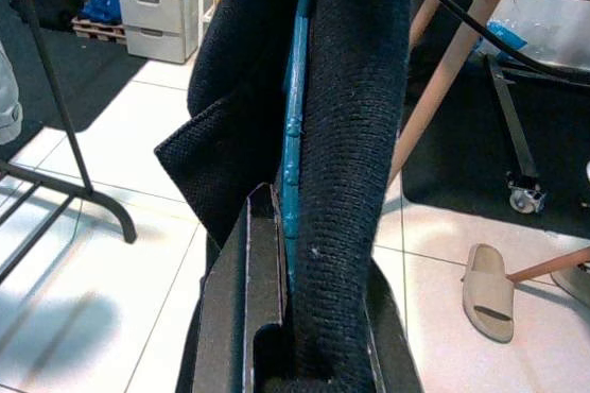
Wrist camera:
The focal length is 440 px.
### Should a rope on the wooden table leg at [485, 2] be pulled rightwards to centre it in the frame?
no

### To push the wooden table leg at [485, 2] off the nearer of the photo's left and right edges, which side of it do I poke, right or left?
left

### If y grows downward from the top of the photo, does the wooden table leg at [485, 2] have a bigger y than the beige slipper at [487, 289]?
no

